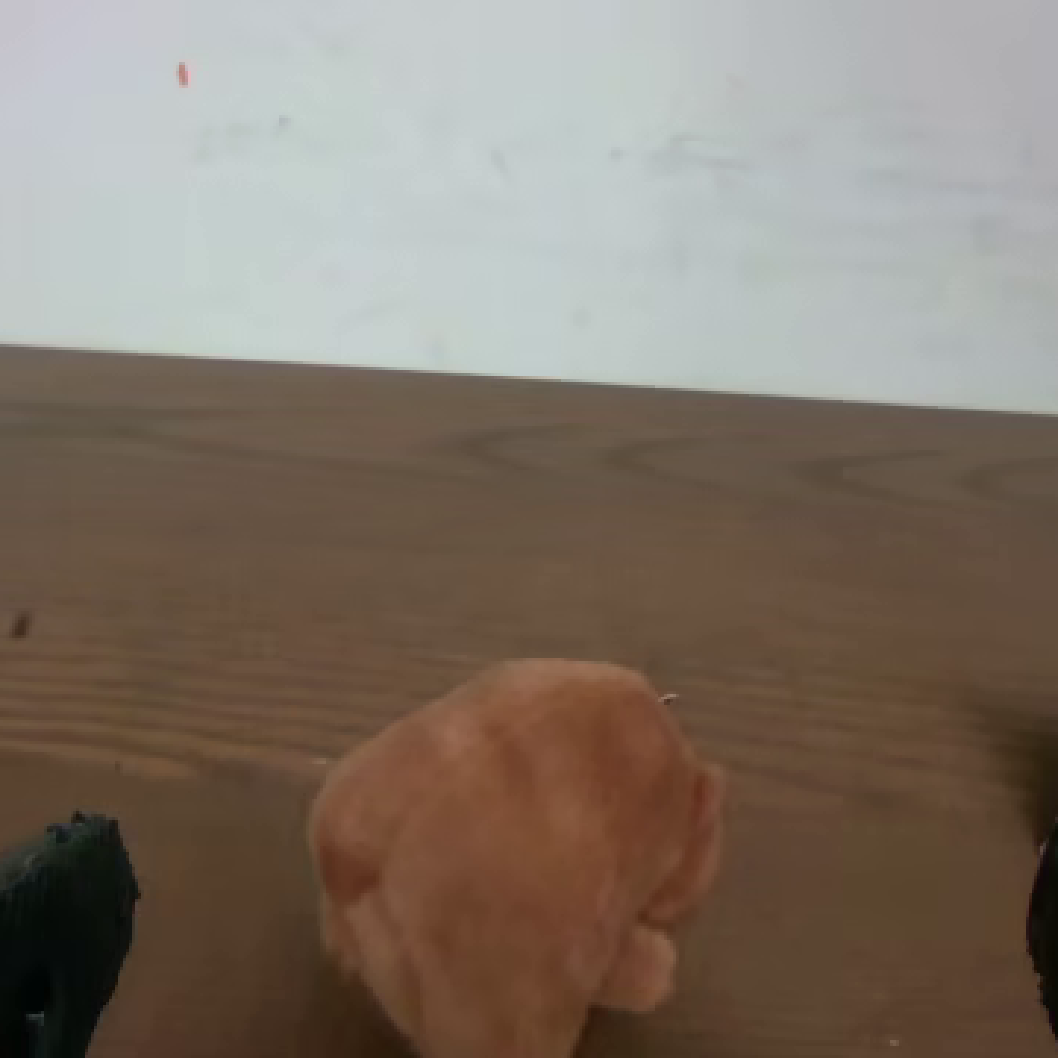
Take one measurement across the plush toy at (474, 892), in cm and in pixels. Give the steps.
Physical size ≈ 10.9 cm
Opposite edges: (341, 968), (701, 764)
Apparent size = √((701 − 341)² + (968 − 764)²) = 414 px
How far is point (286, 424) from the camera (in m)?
0.535
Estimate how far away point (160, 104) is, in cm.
52.5
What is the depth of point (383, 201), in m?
0.546
